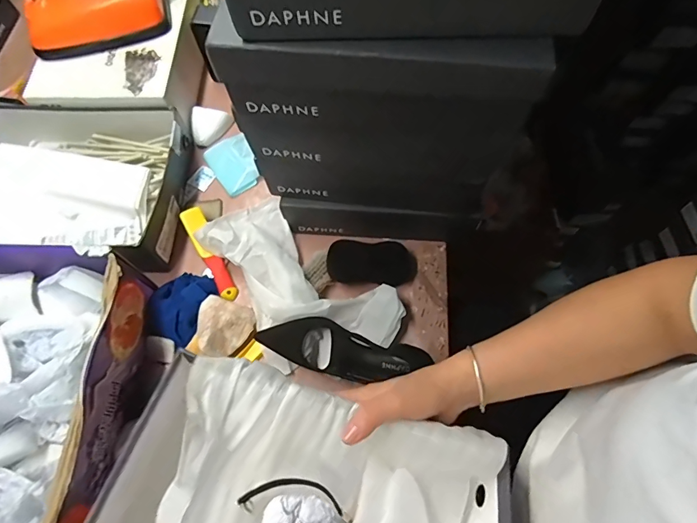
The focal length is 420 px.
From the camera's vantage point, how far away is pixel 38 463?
53.6 centimetres

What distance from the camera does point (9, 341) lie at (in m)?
0.566

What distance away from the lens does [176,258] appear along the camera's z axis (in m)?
0.702

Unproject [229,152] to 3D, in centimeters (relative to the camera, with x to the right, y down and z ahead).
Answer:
(-20.7, -19.3, 75.7)

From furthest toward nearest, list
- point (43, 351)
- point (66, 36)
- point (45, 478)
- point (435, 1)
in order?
point (66, 36)
point (43, 351)
point (45, 478)
point (435, 1)

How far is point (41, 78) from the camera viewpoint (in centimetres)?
71.8

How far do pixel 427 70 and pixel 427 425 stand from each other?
30.7cm

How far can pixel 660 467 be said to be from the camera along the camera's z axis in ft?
0.719

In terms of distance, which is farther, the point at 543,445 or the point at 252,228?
the point at 252,228

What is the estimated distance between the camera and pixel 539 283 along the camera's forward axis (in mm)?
1389

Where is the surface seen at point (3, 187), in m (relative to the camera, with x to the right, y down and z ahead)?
(-0.548, -0.117, 0.706)

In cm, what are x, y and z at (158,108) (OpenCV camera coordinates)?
(-30.6, -24.9, 70.6)

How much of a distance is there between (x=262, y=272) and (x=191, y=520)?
357mm

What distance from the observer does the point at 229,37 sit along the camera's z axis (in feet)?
1.203

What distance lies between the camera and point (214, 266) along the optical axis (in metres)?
0.679

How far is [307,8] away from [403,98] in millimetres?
114

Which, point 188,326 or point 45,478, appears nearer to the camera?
point 45,478

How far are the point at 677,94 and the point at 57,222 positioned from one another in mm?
1393

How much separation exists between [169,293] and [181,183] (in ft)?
0.607

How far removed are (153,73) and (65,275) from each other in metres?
0.359

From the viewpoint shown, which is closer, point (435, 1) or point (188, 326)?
point (435, 1)

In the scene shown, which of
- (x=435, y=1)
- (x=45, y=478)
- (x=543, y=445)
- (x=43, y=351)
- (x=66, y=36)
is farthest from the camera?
(x=66, y=36)

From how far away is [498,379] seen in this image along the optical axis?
37.1 cm
